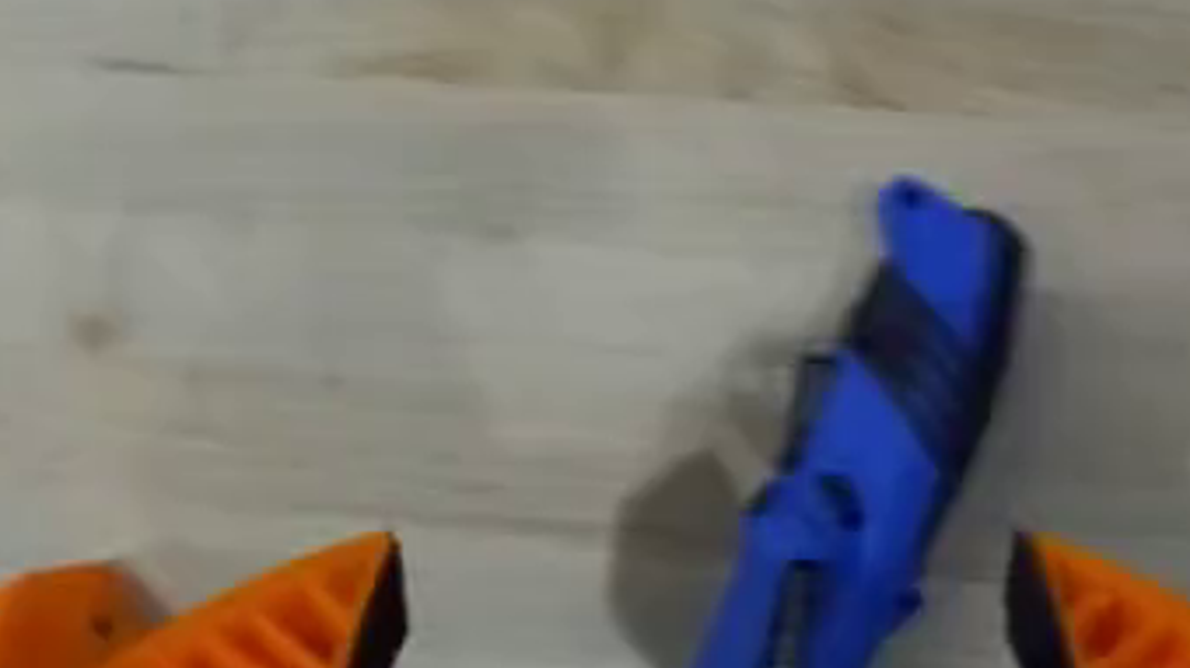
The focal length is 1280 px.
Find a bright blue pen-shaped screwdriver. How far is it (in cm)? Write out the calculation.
Pixel: (838, 519)
Opposite edges: (741, 535), (918, 601)
Size in pixels = √((918 − 741)² + (601 − 535)²) = 189 px
True size ≈ 5.4 cm
Depth = focal length × true size ÷ size in pixels = 1280 × 5.4 ÷ 189 = 36.6 cm
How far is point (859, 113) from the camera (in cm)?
38.0
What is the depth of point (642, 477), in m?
0.392
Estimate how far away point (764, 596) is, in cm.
35.0
